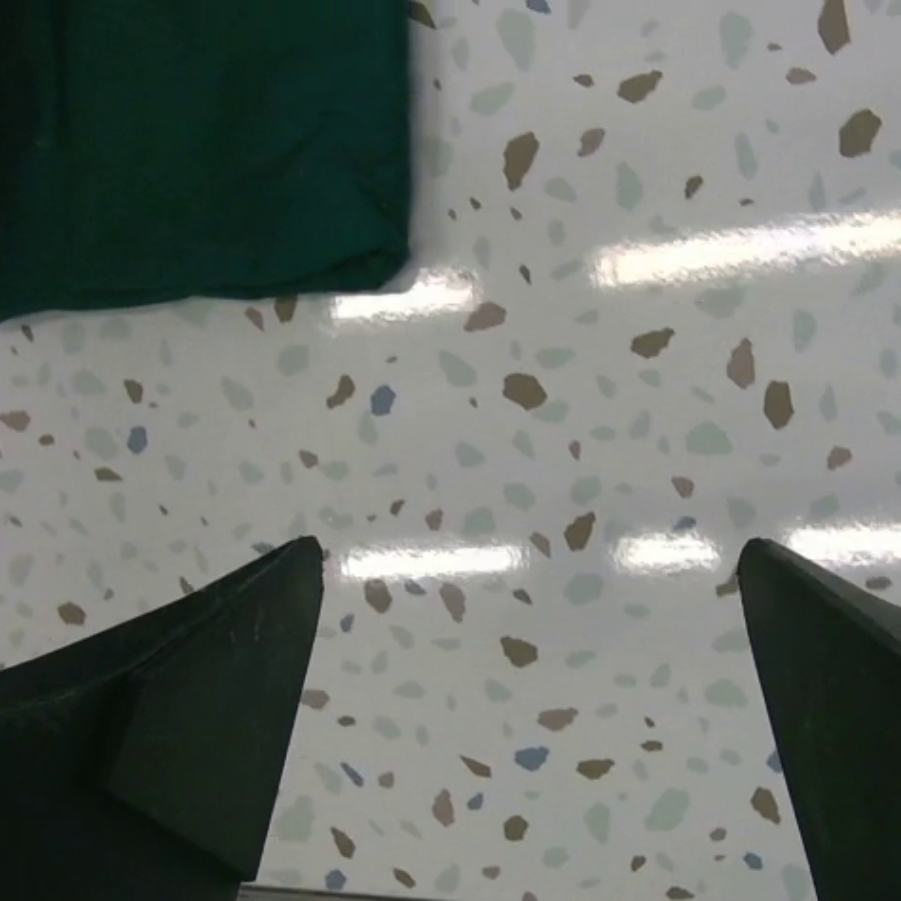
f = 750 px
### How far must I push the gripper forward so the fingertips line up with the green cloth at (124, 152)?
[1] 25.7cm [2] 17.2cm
1

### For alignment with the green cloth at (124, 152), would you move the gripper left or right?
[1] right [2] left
2

